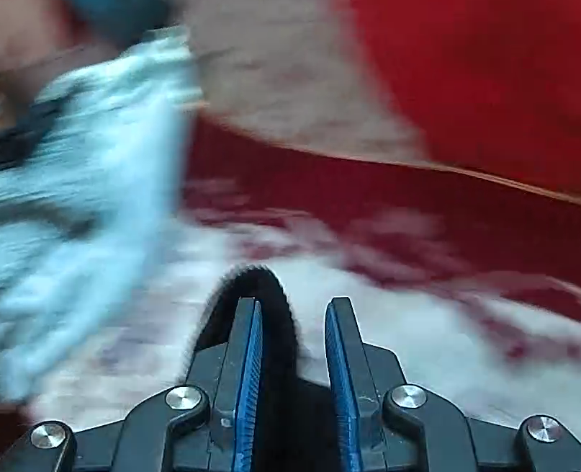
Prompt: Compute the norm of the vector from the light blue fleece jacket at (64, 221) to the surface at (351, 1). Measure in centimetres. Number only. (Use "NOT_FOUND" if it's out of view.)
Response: 37.4

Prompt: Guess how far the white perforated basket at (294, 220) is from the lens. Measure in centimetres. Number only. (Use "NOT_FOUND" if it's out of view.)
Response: NOT_FOUND

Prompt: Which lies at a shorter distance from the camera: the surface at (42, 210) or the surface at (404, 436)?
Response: surface at (404, 436)

